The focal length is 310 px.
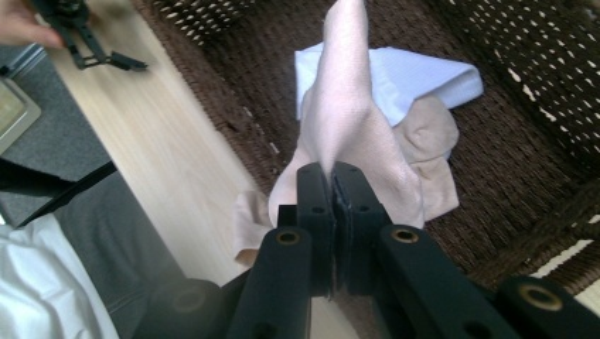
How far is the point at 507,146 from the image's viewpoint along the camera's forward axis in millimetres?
307

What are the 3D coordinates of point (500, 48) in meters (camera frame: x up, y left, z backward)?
(0.120, -0.200, -0.303)

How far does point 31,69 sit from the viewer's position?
3.915ft

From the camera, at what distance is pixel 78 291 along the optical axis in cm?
41.9

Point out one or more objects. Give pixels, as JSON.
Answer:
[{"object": "pinched sock", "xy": [347, 120]}]

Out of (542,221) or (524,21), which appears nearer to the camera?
(524,21)

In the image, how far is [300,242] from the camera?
70mm

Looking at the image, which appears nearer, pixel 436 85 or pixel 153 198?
pixel 436 85

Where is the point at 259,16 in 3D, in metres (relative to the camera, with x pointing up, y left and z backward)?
(0.182, 0.047, -0.364)

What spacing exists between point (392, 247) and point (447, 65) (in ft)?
0.94

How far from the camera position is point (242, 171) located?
0.35 meters

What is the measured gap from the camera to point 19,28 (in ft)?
1.04

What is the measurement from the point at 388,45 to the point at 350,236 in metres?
0.31

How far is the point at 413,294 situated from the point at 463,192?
294 mm

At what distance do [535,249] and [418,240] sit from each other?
24.3cm

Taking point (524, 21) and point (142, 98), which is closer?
point (524, 21)

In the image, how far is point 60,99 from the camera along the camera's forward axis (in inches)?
45.67

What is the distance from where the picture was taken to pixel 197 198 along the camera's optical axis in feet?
1.17
